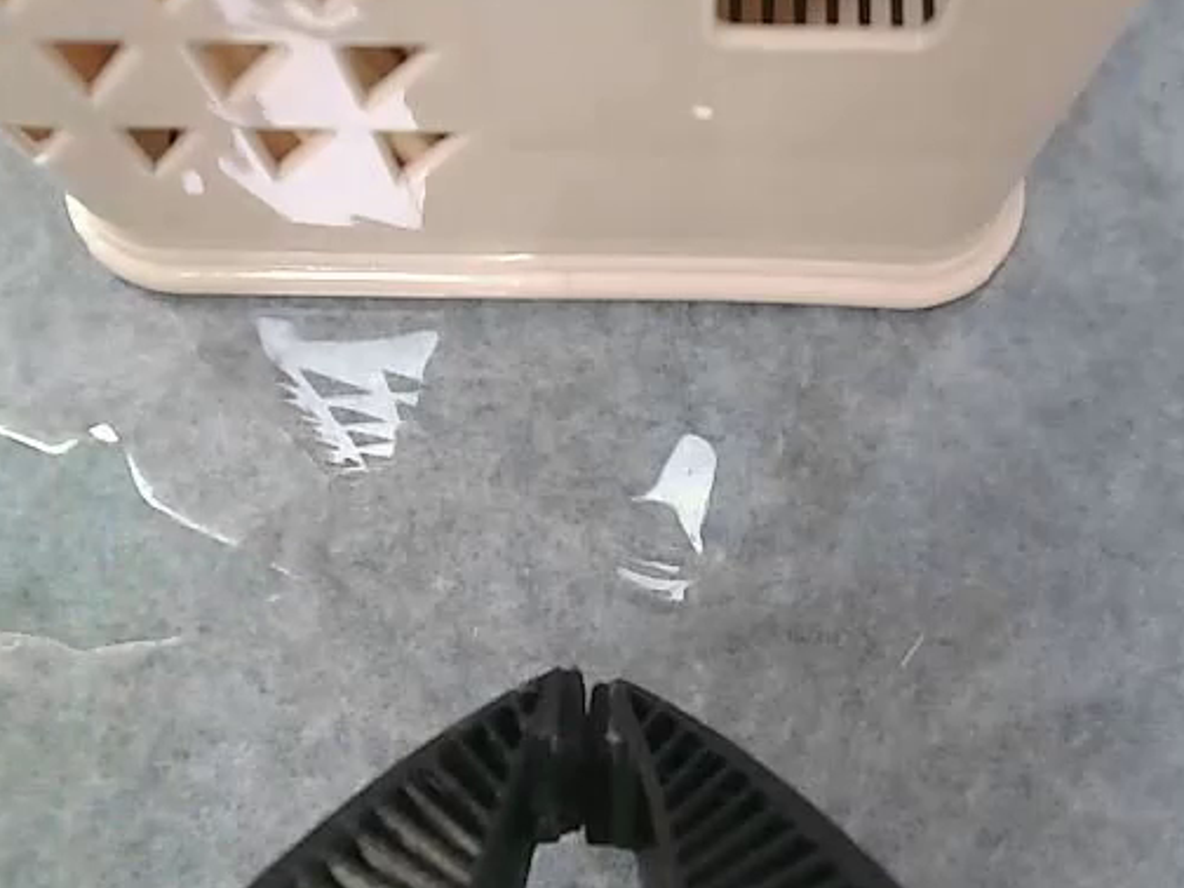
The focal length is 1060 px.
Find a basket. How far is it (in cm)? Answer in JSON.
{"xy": [604, 111], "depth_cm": 12.5}
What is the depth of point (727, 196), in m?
0.144
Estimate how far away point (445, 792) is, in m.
0.109
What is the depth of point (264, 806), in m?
0.152
